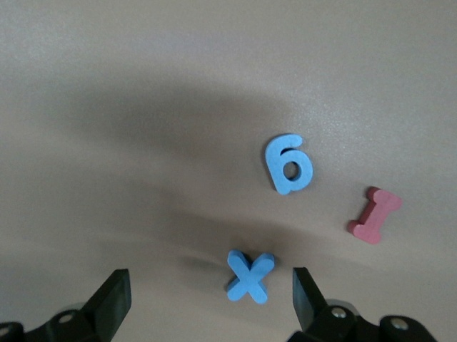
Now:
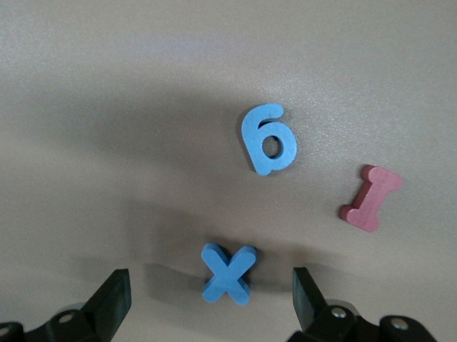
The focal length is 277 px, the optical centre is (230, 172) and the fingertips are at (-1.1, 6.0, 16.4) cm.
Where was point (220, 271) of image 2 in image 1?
[243, 274]
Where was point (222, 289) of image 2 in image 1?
[244, 290]
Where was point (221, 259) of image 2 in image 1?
[244, 264]
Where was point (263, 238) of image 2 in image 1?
[280, 247]
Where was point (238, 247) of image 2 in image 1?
[258, 253]
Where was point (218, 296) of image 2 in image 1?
[240, 296]
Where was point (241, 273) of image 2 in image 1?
[261, 277]
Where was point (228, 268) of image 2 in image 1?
[250, 272]
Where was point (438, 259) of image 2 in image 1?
[431, 268]
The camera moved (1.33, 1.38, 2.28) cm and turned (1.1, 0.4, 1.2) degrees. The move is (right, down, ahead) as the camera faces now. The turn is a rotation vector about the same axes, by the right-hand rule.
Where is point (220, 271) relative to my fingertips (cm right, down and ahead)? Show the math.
In image 1: (243, 274)
Lens distortion: small
With the camera's turn undone = (243, 274) rotated by (-1.1, -0.4, -1.2) degrees = (243, 280)
Disparity in x = 243 − 220 = 23 px
Pixels from centre = 243 − 230 = 13 px
Depth = (focal length × move right − pixels from centre × move ahead) ÷ disparity = (277 × 1.33 − 13 × 2.28) ÷ 23 = (368.41 − 29.64) ÷ 23 = 338.77 ÷ 23 = 14.7 cm
Right of the camera = (x − centre x) × depth ÷ focal length = (220 − 230) × 14.7 ÷ 277 = -0.5 cm
Down from the camera = (y − centre y) × depth ÷ focal length = (271 − 172) × 14.7 ÷ 277 = 5.3 cm
Offset = (right, down, depth) − fingertips = (-0.5, 5.3, 14.7) − (-1.1, 6.0, 16.4) = (0.6, -0.7, -1.7) cm
Would the fingertips close on that exact spot? yes
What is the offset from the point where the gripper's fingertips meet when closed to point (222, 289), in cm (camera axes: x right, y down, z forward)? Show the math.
In image 1: (244, 290)
Lens distortion: small
With the camera's turn undone = (244, 290) rotated by (-1.1, -0.4, -1.2) degrees = (245, 296)
Disparity in x = 245 − 222 = 23 px
Pixels from centre = 245 − 230 = 15 px
Depth = (focal length × move right − pixels from centre × move ahead) ÷ disparity = (277 × 1.33 − 15 × 2.28) ÷ 23 = (368.41 − 34.2) ÷ 23 = 334.21 ÷ 23 = 14.5 cm
Right of the camera = (x − centre x) × depth ÷ focal length = (222 − 230) × 14.5 ÷ 277 = -0.4 cm
Down from the camera = (y − centre y) × depth ÷ focal length = (289 − 172) × 14.5 ÷ 277 = 6.1 cm
Offset = (right, down, depth) − fingertips = (-0.4, 6.1, 14.5) − (-1.1, 6.0, 16.4) = (0.7, 0.1, -1.9) cm
Would the fingertips close on that exact spot? yes
